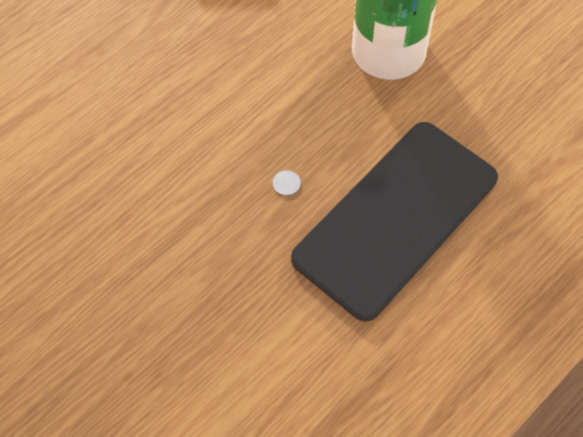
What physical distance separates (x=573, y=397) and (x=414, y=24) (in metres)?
0.770

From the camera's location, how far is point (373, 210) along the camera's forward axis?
2.089 ft

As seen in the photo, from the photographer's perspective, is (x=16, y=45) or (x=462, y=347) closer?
(x=462, y=347)

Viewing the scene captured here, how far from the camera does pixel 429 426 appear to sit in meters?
0.574

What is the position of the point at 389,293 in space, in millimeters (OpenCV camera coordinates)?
(67, 52, 608)

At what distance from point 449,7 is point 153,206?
29.6 centimetres

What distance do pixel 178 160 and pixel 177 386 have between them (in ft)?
0.574

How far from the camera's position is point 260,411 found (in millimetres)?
580

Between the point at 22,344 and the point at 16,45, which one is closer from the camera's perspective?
the point at 22,344

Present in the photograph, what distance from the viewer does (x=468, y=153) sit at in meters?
0.657

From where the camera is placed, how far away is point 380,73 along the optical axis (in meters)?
0.693

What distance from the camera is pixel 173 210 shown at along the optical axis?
0.648 meters

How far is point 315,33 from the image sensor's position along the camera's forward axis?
720 millimetres

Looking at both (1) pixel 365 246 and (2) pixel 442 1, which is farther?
(2) pixel 442 1

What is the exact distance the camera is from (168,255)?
2.074 feet

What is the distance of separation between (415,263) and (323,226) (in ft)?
0.231

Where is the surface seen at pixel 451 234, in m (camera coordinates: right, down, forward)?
(0.115, 0.011, 0.635)
